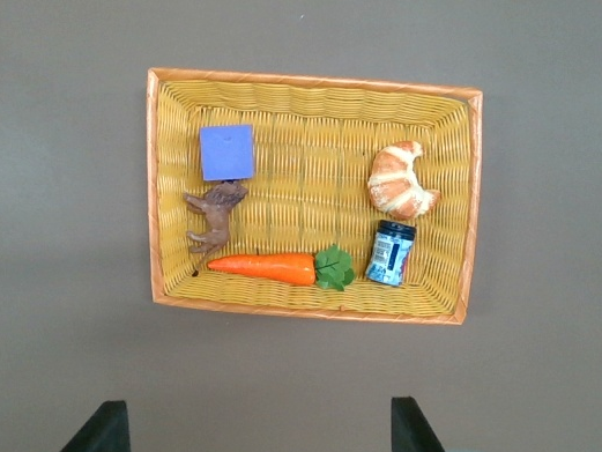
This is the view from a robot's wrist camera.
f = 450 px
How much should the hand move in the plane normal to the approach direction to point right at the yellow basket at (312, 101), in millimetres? 39 mm to the right / 184 mm up
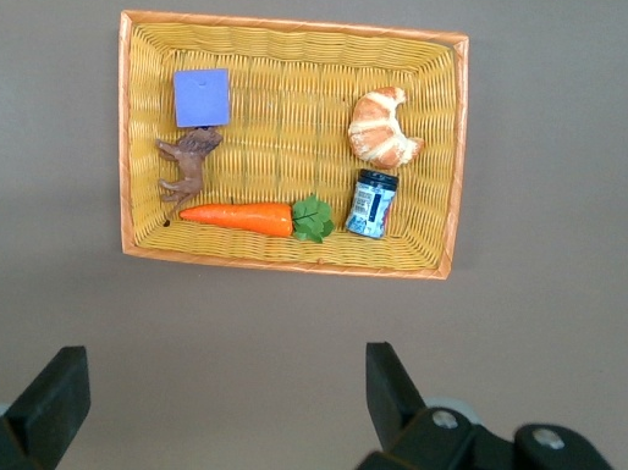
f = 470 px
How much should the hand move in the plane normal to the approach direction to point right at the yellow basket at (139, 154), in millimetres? 127 mm to the left / 43 mm up
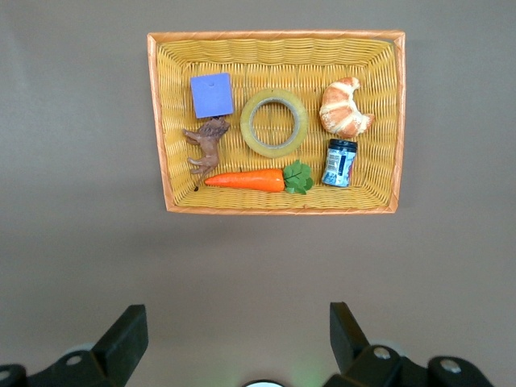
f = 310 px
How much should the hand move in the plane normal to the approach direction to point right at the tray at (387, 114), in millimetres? 222 mm to the right / 151 mm up
